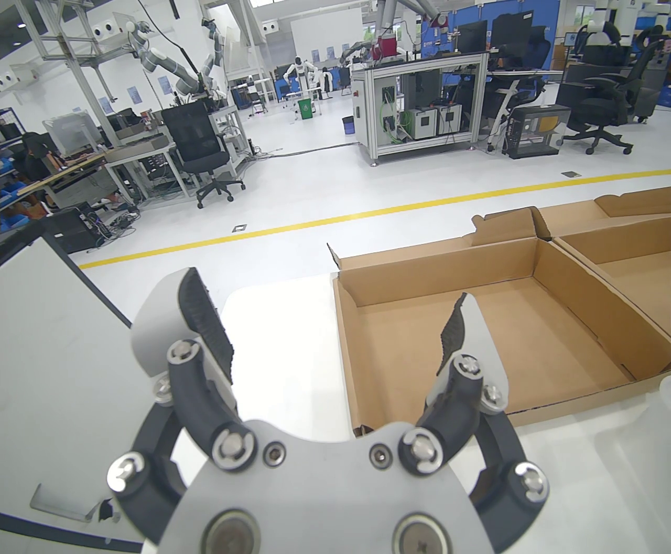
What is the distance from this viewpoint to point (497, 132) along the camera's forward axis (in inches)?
110.26

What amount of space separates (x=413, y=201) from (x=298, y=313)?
2.075 meters

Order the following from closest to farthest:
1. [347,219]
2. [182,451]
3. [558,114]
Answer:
1. [182,451]
2. [347,219]
3. [558,114]

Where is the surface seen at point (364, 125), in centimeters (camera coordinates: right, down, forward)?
(43.6, -177.7, 281.9)

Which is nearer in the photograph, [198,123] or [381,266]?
[381,266]

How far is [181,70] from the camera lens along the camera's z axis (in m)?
2.765

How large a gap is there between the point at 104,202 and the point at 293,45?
5.252m

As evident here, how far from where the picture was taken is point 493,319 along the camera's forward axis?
1.130 ft

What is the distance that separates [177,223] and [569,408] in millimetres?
3266

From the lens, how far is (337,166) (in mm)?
3160

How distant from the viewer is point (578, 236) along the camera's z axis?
0.356m

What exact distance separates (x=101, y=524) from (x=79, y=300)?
0.364 metres

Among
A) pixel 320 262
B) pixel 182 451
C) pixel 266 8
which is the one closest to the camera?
pixel 182 451

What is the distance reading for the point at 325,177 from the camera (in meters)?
2.945

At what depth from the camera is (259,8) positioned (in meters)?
5.078

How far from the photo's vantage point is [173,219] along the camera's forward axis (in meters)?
2.883

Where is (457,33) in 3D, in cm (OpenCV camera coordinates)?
(143.8, -271.6, 253.0)

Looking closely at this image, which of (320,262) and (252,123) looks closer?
(320,262)

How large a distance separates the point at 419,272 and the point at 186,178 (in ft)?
13.257

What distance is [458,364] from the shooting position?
0.275 feet

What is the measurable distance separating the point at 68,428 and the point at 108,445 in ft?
0.254

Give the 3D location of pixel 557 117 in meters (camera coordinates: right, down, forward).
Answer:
(2.410, -1.697, 2.391)

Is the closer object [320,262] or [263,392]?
[263,392]
